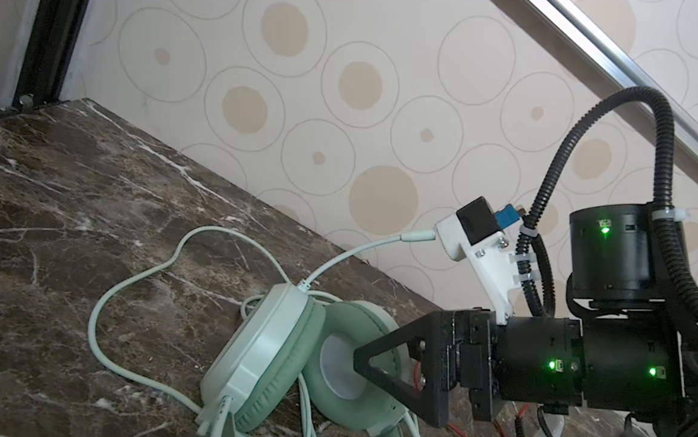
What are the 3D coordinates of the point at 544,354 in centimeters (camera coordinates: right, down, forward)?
(13.1, 8.5, 25.3)

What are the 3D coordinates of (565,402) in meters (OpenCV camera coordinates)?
(0.145, 0.115, 0.250)

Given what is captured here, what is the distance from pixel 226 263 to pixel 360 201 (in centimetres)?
22.4

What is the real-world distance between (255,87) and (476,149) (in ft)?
1.026

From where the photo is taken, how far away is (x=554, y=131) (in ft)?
1.806

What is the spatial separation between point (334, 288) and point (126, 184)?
0.256m

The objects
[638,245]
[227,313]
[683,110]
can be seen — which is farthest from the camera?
[683,110]

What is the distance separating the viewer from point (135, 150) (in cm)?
53.8

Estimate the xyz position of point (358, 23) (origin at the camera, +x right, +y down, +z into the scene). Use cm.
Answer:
(1.5, -23.0, 52.2)

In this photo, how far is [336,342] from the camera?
33.0 centimetres

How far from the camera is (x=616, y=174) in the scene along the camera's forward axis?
22.24 inches

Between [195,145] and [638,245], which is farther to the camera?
[195,145]

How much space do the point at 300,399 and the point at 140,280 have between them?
0.557ft

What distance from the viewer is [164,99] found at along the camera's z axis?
57.5 centimetres

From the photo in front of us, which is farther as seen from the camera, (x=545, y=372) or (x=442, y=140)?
(x=442, y=140)

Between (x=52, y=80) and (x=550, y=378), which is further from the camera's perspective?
(x=52, y=80)

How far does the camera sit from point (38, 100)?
55.5cm

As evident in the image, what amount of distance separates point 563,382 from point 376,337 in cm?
13.8

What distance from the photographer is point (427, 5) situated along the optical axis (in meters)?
0.505

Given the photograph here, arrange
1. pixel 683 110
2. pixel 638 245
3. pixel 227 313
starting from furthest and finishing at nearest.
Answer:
1. pixel 683 110
2. pixel 227 313
3. pixel 638 245

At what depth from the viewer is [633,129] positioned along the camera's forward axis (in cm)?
53.7

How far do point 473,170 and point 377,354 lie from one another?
0.375 m

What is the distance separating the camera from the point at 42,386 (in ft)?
0.913
